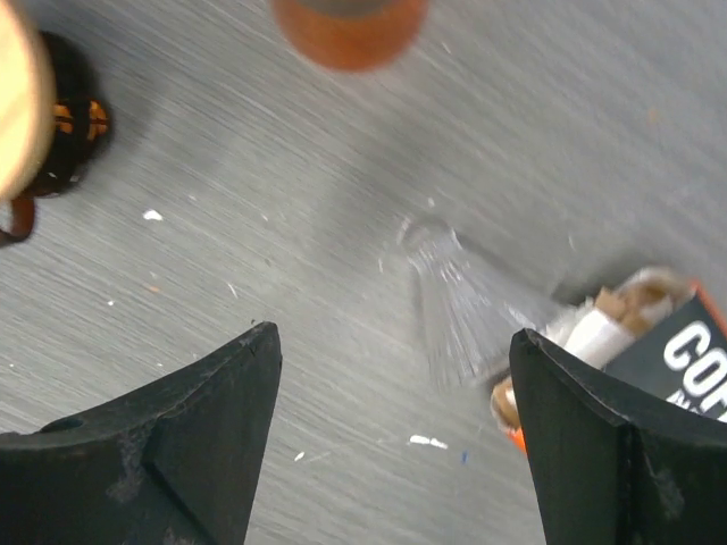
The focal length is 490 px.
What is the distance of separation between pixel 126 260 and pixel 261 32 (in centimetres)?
16.1

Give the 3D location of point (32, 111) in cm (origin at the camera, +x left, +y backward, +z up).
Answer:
(13.3, -20.8, 6.5)

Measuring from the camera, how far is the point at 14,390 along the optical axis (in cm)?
33.5

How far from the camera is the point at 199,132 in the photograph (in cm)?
30.1

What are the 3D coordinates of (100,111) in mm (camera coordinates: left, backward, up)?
(151, -296, 93)

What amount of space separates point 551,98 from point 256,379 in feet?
0.84

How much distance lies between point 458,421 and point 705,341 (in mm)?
161

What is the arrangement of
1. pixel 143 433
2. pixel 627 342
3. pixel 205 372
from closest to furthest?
pixel 143 433
pixel 205 372
pixel 627 342

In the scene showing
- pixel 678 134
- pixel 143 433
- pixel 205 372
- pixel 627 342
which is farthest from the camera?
pixel 678 134

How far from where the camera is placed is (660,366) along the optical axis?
0.26 metres

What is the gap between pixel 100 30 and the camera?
291 mm

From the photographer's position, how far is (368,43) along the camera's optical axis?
25.9 centimetres

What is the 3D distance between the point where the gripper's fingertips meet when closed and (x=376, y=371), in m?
0.19

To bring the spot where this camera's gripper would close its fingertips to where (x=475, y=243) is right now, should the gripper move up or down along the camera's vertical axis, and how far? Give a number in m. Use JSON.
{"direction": "up", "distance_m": 0.038}

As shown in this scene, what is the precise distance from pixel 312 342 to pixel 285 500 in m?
0.12

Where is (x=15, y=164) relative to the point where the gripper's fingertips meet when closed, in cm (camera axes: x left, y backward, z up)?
(15.1, -6.3, 6.4)

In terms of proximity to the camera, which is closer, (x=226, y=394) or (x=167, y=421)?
(x=167, y=421)

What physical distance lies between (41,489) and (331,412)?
28.9cm

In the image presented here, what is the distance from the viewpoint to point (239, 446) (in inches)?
4.52

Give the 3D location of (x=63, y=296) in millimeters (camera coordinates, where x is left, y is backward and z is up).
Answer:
(188, -322, -15)

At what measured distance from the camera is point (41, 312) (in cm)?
32.5

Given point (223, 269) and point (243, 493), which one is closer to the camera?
point (243, 493)

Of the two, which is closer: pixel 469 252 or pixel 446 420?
pixel 469 252

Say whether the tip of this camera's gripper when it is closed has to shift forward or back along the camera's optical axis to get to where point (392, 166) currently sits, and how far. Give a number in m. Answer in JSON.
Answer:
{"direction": "forward", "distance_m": 0.154}

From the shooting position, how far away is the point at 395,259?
0.31 m

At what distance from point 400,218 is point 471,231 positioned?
4.6cm

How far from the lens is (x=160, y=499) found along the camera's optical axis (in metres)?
0.08
